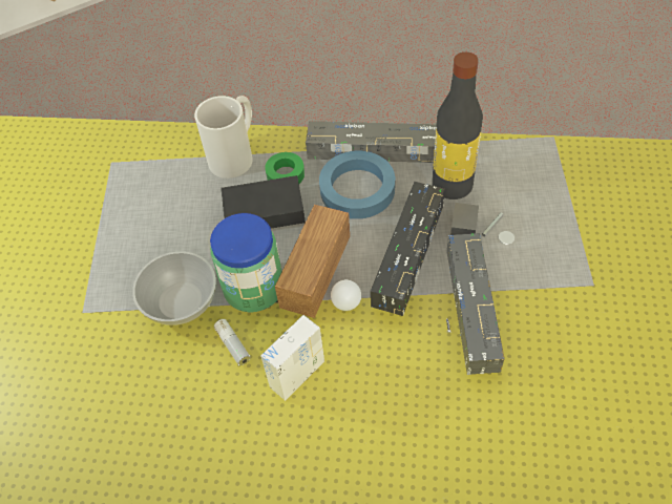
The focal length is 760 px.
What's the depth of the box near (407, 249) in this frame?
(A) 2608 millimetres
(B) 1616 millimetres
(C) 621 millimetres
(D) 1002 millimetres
(D) 1002 millimetres
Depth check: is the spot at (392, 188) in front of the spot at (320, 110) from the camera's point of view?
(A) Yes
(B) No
(A) Yes
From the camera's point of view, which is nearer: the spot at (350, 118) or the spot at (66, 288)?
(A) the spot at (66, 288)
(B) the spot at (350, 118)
(A) the spot at (66, 288)
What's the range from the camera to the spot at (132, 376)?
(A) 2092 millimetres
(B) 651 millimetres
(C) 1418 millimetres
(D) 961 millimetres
(D) 961 millimetres
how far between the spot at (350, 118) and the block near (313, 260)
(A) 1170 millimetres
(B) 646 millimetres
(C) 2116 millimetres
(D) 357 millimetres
(A) 1170 millimetres
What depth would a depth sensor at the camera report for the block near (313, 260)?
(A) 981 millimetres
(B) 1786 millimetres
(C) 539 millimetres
(A) 981 millimetres
